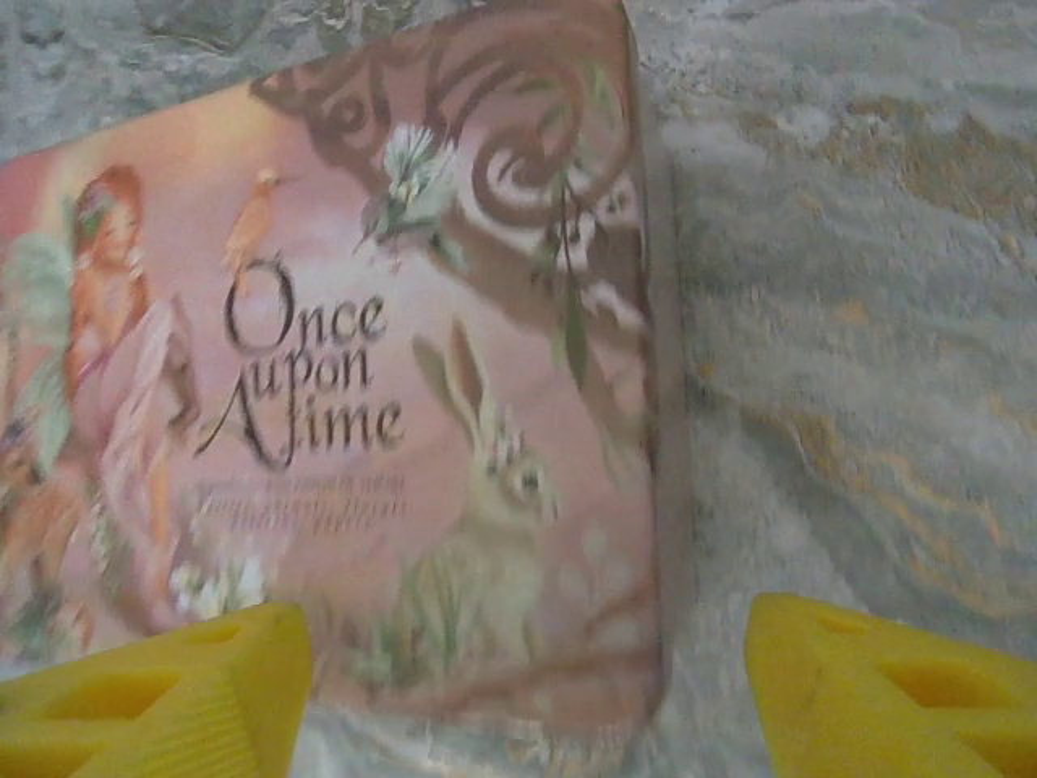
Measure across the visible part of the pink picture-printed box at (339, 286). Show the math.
Physical span ≈ 17.5 cm
Edges: (339, 55), (339, 704)
Span in pixels = 704 − 55 = 649 px
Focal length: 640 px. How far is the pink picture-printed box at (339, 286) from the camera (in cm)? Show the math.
Depth = focal length × physical span / span in pixels = 640 × 17.5 / 649 = 17.3 cm
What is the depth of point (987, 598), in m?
0.182
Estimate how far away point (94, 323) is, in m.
0.206
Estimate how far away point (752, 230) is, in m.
0.213
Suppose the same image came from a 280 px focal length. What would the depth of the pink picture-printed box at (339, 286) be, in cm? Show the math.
Depth = focal length × physical span / span in pixels = 280 × 17.5 / 649 = 7.6 cm
